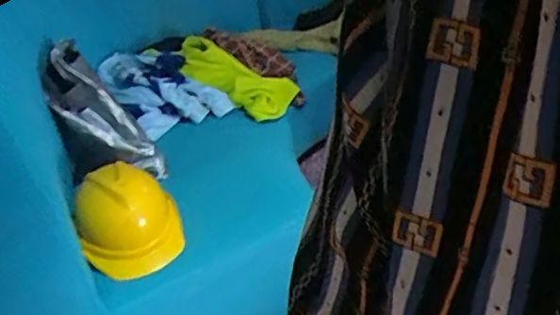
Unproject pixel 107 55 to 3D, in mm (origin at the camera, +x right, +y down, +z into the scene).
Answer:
(-485, -287, 1605)

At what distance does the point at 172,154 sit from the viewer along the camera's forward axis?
1576 mm

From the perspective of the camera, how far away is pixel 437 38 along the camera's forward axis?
0.716 ft

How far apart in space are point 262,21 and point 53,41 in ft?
3.885

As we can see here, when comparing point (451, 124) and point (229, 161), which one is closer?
point (451, 124)

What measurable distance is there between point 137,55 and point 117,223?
722 millimetres

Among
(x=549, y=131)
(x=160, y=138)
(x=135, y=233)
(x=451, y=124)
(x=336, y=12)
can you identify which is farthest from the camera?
(x=336, y=12)

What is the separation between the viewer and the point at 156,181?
55.07 inches

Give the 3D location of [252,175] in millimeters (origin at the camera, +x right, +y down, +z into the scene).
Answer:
(-82, 54, 1688)

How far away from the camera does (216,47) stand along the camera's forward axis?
192.1 cm

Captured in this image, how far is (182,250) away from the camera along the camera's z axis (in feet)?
4.217

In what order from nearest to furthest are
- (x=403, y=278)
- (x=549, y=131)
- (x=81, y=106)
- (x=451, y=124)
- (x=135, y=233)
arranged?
(x=549, y=131) < (x=451, y=124) < (x=403, y=278) < (x=135, y=233) < (x=81, y=106)

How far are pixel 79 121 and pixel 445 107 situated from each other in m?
1.243

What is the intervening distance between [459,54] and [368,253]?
0.410ft

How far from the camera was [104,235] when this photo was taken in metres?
1.170

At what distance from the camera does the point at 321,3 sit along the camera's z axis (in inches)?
107.19

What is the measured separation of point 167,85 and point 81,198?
68.0 centimetres

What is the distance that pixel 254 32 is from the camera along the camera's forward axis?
220.2 cm

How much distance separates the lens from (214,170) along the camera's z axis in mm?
1619

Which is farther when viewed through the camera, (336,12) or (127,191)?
(336,12)

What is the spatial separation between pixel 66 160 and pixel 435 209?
1.278 metres

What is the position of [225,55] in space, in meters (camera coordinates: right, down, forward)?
(-0.182, -0.344, 1.928)

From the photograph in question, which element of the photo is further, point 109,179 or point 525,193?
point 109,179
